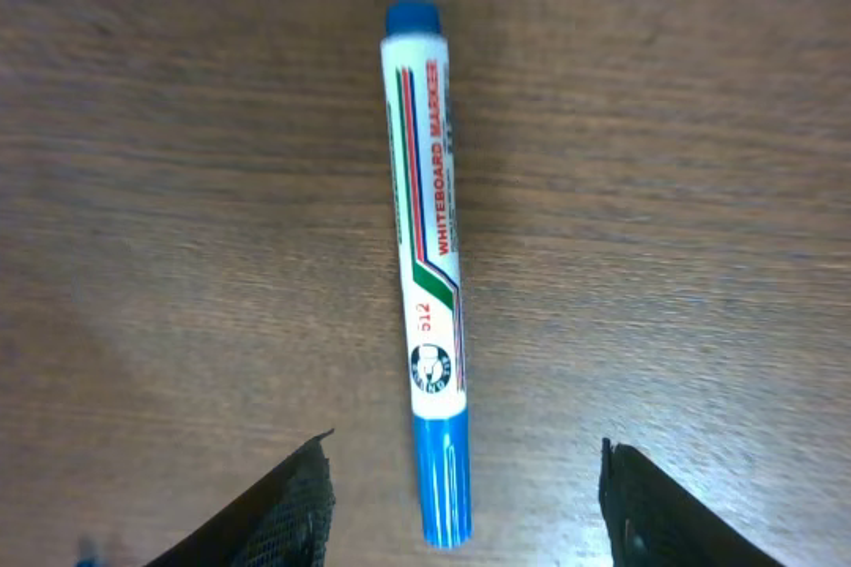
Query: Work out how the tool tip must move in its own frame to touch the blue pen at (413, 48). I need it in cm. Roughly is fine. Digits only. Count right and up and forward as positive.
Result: (-1, 7, 6)
